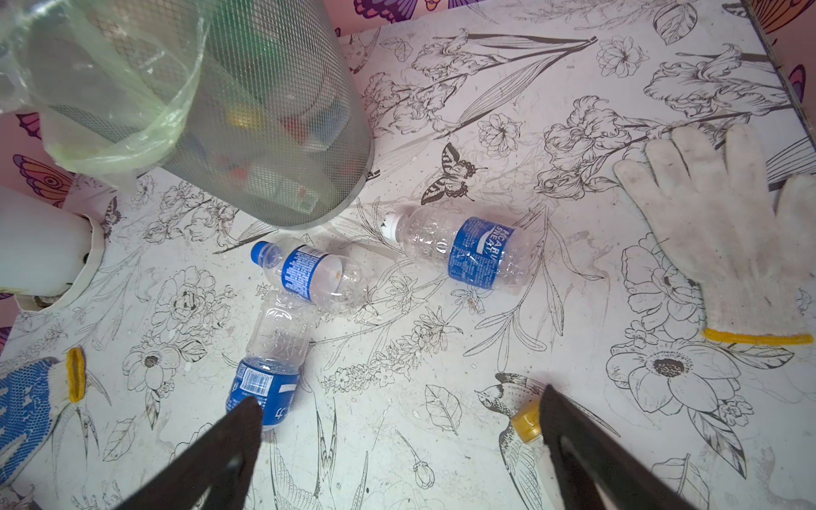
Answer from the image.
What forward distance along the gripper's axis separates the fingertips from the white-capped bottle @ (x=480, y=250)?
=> 18.2 centimetres
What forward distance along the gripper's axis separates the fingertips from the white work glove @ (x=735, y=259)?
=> 17.6 centimetres
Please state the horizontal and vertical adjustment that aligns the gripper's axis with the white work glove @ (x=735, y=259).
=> 31.1 centimetres to the right; 3.9 centimetres down
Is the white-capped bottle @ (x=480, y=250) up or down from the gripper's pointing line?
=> Down
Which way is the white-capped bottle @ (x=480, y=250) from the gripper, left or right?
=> Right
